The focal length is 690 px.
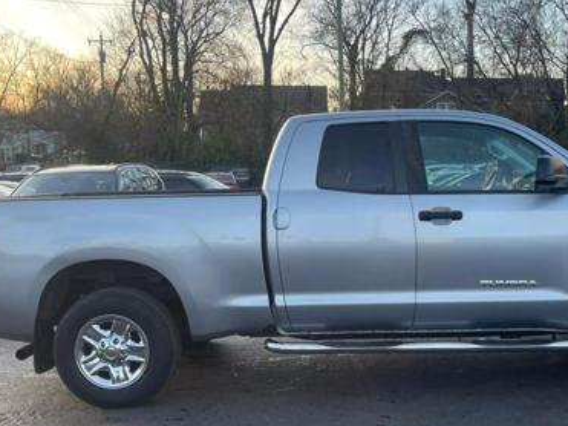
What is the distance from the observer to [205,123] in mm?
46085

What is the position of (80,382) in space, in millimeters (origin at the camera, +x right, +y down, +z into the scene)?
(-1380, 1158, 4836)

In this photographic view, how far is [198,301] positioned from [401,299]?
138 centimetres

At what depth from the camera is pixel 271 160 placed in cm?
488

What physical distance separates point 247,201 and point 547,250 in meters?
2.05

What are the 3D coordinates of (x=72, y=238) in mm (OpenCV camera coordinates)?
(-1400, 173, 4784)

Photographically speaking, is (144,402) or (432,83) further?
(432,83)

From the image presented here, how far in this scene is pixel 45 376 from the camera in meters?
5.77

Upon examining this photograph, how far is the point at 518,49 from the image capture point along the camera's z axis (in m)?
38.8

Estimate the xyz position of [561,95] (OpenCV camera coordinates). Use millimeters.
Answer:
(15987, -6781, 38950)

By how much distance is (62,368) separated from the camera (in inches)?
190

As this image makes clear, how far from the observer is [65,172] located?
1144cm

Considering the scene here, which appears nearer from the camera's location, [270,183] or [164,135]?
[270,183]

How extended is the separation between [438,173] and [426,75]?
39.7m

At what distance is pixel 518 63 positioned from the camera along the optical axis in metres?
38.8

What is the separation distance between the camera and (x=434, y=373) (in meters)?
5.30

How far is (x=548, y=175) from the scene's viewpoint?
442cm

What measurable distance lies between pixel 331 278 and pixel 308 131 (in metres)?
1.06

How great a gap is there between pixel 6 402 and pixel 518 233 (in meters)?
3.85

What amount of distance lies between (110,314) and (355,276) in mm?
1689

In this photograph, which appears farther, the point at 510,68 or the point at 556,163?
the point at 510,68
